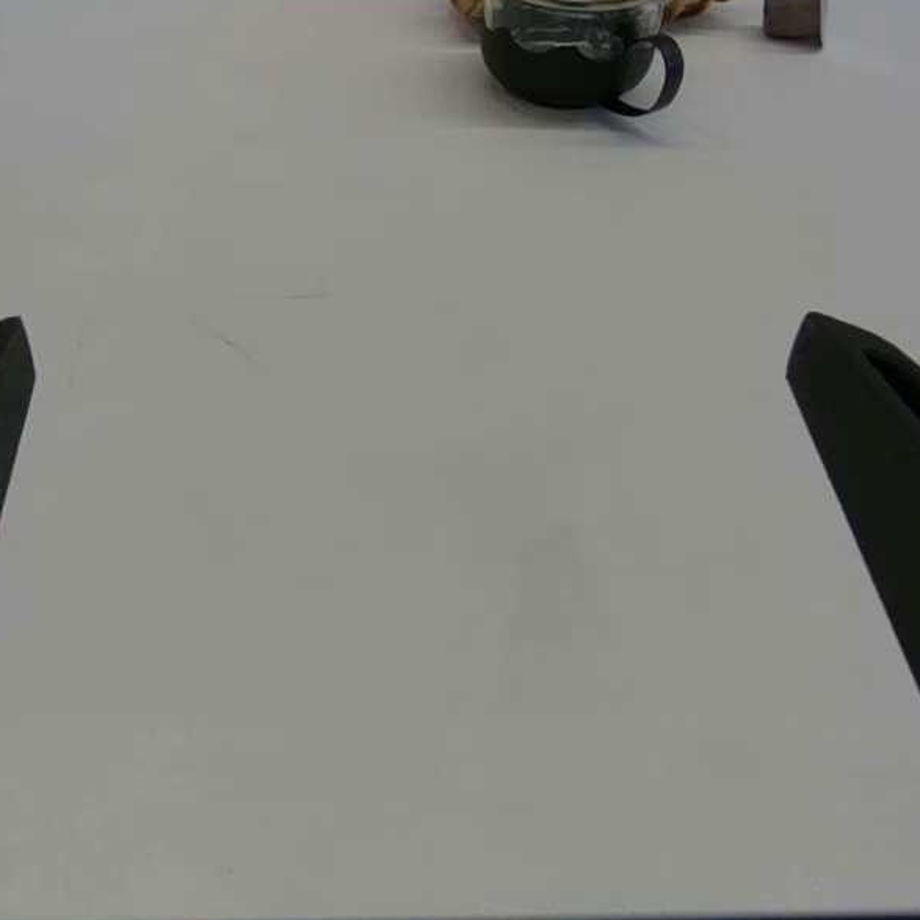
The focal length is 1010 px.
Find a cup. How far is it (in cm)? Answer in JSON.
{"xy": [574, 41], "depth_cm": 41.1}
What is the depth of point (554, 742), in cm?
21.3
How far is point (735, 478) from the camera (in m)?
0.274
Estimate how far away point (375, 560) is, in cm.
25.0
